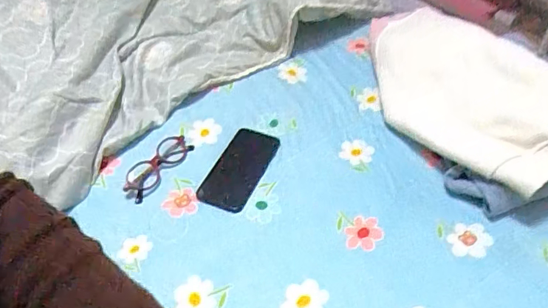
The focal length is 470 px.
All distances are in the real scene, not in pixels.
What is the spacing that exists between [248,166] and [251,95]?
0.572ft

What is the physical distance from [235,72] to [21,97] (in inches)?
14.89

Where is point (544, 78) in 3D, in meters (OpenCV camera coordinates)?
(0.375, -0.105, 0.652)

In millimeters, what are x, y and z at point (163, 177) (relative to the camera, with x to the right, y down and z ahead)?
(-179, 39, 764)

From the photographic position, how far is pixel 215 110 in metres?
0.86

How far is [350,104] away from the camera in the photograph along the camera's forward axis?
85.7 centimetres

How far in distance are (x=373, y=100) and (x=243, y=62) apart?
0.876 feet

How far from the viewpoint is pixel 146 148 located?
78.6cm

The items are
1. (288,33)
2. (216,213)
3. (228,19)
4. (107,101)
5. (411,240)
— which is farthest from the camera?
(228,19)

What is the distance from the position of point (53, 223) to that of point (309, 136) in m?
0.54

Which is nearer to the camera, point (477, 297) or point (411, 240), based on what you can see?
point (477, 297)

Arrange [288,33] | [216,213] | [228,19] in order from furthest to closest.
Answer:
[228,19]
[288,33]
[216,213]

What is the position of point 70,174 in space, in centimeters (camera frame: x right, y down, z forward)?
(-31.5, 3.3, 73.0)

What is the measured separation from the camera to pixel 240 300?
0.61m

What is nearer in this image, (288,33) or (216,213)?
(216,213)

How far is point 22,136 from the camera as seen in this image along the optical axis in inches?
27.99

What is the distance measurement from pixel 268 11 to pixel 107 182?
462 millimetres

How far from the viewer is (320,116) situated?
2.755 feet

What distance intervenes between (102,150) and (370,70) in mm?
504

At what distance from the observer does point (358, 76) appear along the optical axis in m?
0.89

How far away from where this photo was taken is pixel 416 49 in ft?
2.77

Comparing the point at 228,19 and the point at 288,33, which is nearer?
the point at 288,33

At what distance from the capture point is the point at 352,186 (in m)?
0.73
